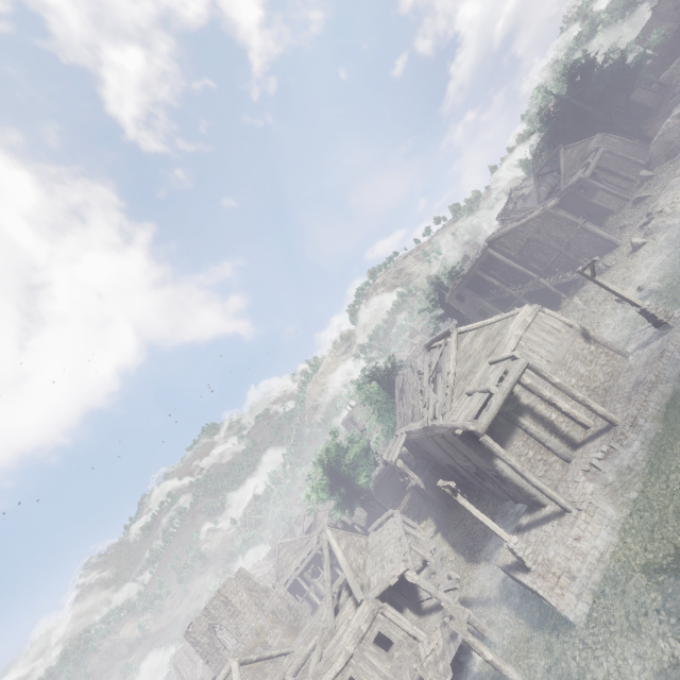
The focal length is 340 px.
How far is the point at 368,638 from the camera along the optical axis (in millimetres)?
16188

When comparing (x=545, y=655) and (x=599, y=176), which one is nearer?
(x=545, y=655)

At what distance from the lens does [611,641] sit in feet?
36.5

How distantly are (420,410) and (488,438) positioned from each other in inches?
373

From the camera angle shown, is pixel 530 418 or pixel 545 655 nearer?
pixel 545 655

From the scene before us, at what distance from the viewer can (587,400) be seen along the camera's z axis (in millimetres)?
16000

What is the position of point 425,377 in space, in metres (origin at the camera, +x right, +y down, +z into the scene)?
(5.63, 2.48, 22.39)

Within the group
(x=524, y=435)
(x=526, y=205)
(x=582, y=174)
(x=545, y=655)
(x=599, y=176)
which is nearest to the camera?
(x=545, y=655)

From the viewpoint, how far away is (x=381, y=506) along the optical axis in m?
36.4

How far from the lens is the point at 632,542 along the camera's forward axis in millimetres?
12672

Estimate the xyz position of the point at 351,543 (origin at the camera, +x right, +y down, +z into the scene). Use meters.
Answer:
(0.72, 13.06, 21.83)

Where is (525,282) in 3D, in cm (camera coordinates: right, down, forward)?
(1852, -579, 3397)

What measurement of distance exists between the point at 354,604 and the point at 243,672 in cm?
1997

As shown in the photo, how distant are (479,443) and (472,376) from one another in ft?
11.8

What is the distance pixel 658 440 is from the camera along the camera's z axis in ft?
47.9

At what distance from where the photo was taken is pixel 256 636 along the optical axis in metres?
29.4

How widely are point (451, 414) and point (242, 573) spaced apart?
3187 centimetres

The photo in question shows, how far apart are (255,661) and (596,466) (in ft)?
75.7

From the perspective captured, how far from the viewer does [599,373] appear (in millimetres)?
18797

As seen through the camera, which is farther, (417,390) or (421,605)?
(417,390)

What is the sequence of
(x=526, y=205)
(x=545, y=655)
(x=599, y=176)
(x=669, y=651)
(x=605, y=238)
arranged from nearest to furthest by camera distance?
(x=669, y=651)
(x=545, y=655)
(x=605, y=238)
(x=599, y=176)
(x=526, y=205)

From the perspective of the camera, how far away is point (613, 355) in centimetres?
1914

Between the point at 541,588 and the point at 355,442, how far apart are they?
1048 inches
